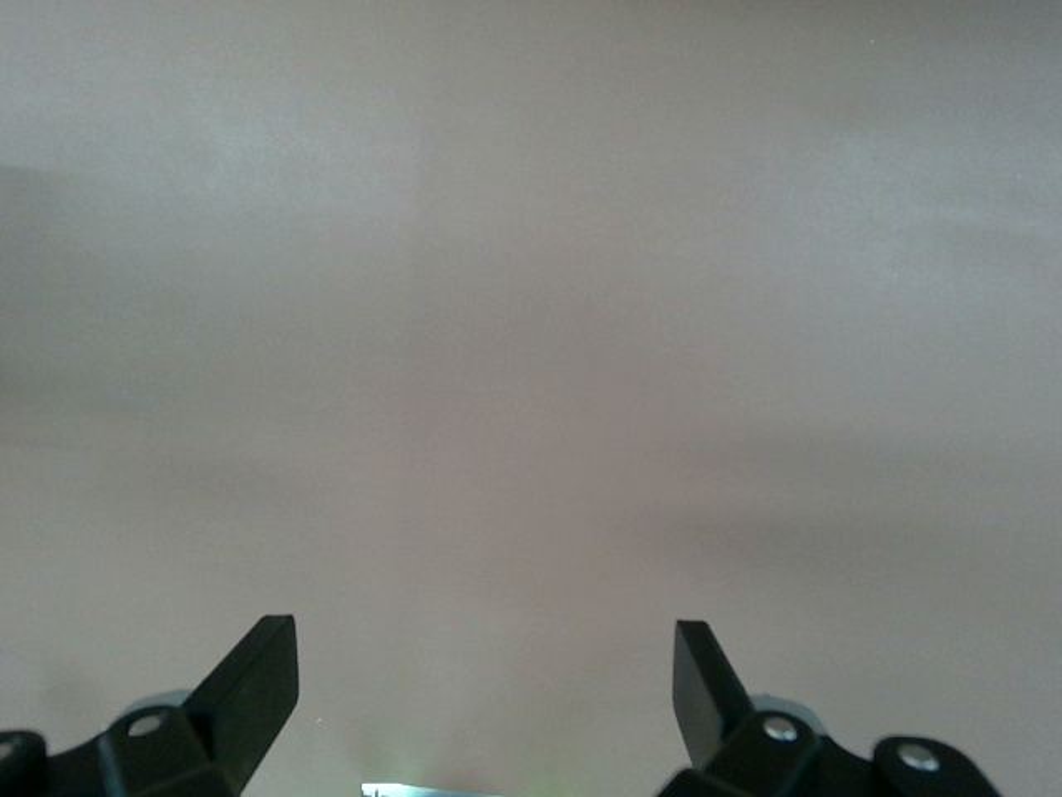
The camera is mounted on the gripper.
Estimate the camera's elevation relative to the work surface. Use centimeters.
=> 57.5 cm
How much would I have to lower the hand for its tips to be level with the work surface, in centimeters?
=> 42.7 cm
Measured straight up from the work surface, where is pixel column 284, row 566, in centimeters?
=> 0.0 cm
